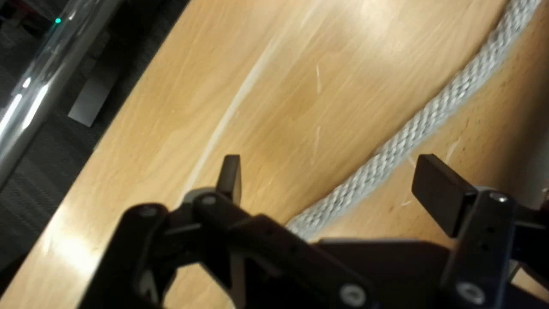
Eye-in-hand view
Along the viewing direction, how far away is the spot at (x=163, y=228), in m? 0.099 m, roughly.
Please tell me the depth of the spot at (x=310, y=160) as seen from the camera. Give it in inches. 8.6 in.
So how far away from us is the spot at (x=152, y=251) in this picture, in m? The spot at (x=152, y=251) sits about 0.088 m away.
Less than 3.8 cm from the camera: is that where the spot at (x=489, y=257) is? No
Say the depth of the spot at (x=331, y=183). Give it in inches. I'd estimate 8.8 in.
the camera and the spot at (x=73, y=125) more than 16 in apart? Yes
